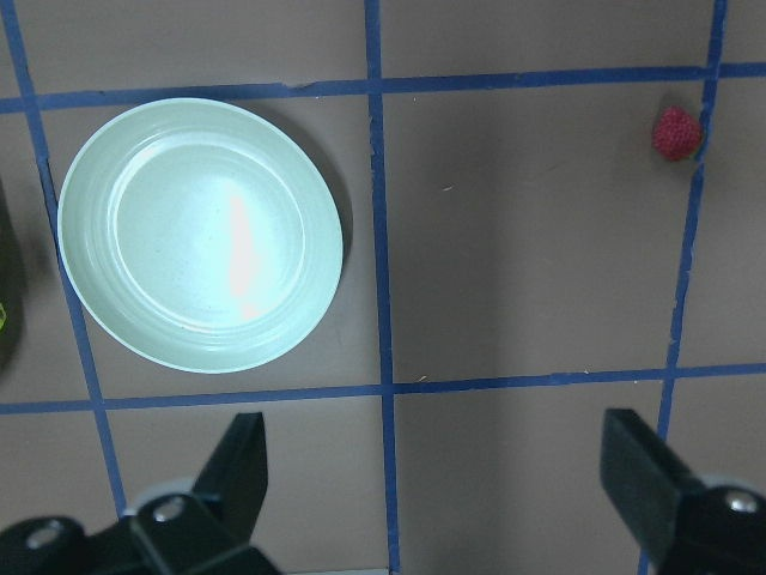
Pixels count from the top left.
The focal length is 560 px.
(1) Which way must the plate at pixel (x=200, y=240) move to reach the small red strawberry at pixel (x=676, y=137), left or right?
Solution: Right.
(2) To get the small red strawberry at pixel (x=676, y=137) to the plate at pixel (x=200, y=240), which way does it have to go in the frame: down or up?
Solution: Down.
